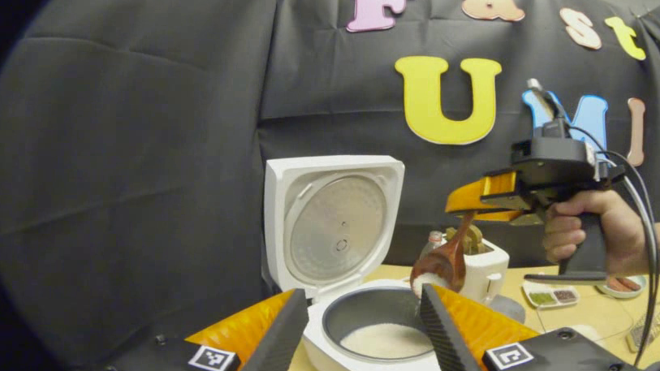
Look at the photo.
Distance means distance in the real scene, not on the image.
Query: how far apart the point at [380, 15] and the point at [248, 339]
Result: 106.5cm
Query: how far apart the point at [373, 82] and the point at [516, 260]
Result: 87.0cm
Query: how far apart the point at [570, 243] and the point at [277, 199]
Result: 33.0cm
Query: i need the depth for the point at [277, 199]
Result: 30.3cm
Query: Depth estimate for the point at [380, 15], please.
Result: 76.1cm
